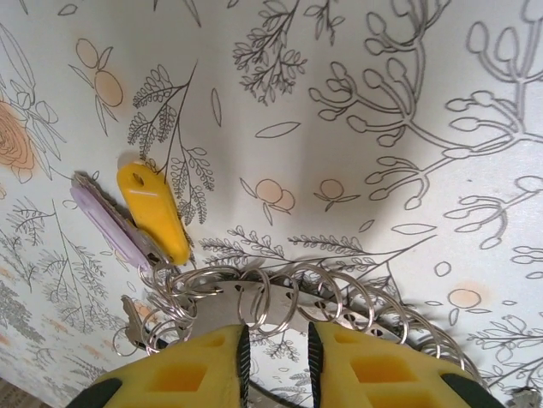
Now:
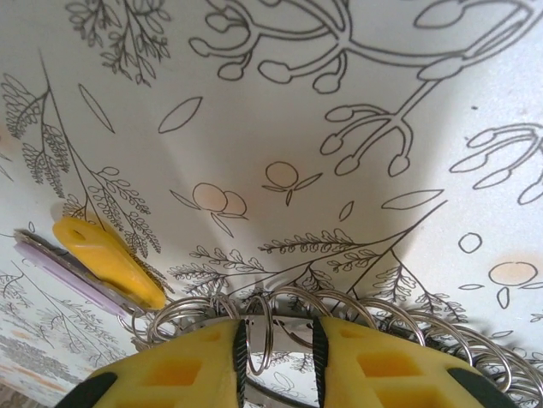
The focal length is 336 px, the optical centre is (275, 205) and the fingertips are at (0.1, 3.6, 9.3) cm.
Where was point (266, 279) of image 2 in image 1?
[281, 265]
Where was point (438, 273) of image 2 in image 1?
[414, 288]
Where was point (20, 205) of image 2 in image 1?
[97, 154]
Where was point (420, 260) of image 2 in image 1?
[404, 274]
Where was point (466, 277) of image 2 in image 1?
[432, 294]
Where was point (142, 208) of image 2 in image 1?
[208, 185]
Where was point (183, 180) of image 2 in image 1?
[255, 173]
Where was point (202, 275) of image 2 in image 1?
[228, 251]
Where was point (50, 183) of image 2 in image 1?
[140, 146]
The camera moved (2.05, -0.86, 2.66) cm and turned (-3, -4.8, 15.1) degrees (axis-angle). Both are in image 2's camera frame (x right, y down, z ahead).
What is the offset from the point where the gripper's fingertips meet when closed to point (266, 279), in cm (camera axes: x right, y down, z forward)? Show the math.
In image 1: (281, 265)
Lens distortion: small
With the camera's turn undone = (281, 265) rotated by (3, 4.8, -15.1) degrees = (322, 240)
Shift in x = 322 − 266 = 56 px
Pixels from centre = 322 − 275 = 47 px
Depth = (focal length × move right − pixels from centre × move ahead) / shift = (336 × 2.05 − 47 × 2.66) / 56 = (688.8 − 125.02) / 56 = 563.78 / 56 = 10.1 cm
Right of the camera = (x − centre x) × depth / focal length = (266 − 275) × 10.1 / 336 = -0.3 cm
Down from the camera = (y − centre y) × depth / focal length = (279 − 205) × 10.1 / 336 = 2.2 cm
From the fingertips = (right, down, depth) − fingertips = (-0.3, 2.2, 10.1) − (0.1, 3.6, 9.3) = (-0.4, -1.4, 0.8) cm
Between the fingers? maybe
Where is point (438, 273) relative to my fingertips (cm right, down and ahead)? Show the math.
In image 1: (414, 288)
Lens distortion: small
With the camera's turn undone = (414, 288) rotated by (3, 4.8, -15.1) degrees = (462, 229)
Shift in y = 229 − 273 = -44 px
Pixels from centre = 229 − 205 = 24 px
Depth = (focal length × move down − pixels from centre × move ahead) / shift = (336 × (-0.86) − 24 × 2.66) / (-44) = (-288.96 − 63.84) / (-44) = -352.8 / (-44) = 8.0 cm
Right of the camera = (x − centre x) × depth / focal length = (438 − 275) × 8.0 / 336 = 3.9 cm
Down from the camera = (y − centre y) × depth / focal length = (273 − 205) × 8.0 / 336 = 1.6 cm
From the fingertips = (right, down, depth) − fingertips = (3.9, 1.6, 8.0) − (0.1, 3.6, 9.3) = (3.8, -2.0, -1.3) cm
Between the fingers? no
